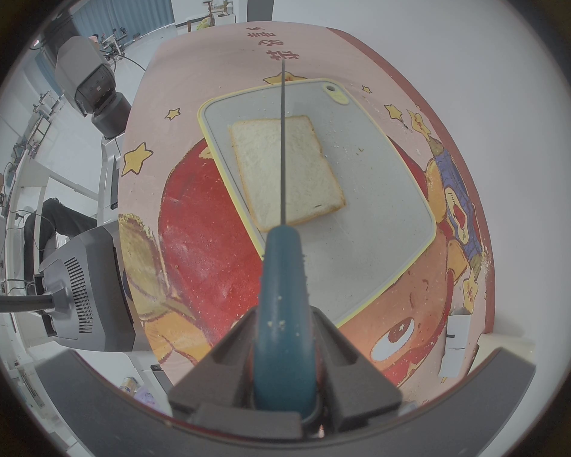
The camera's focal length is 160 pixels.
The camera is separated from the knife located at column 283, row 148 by 121 mm.
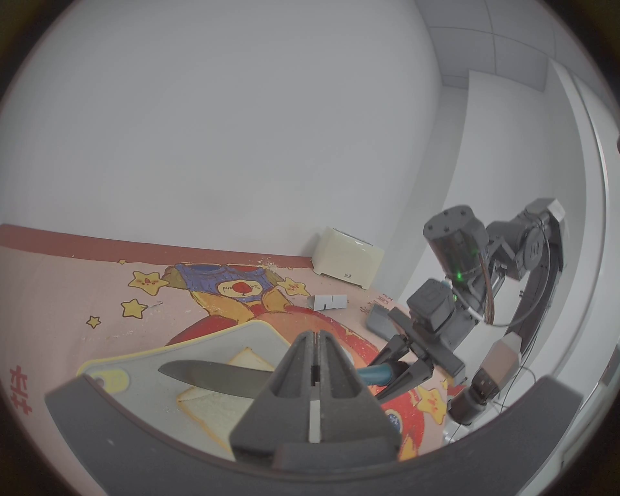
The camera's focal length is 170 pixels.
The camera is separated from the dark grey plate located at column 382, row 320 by 389 mm.
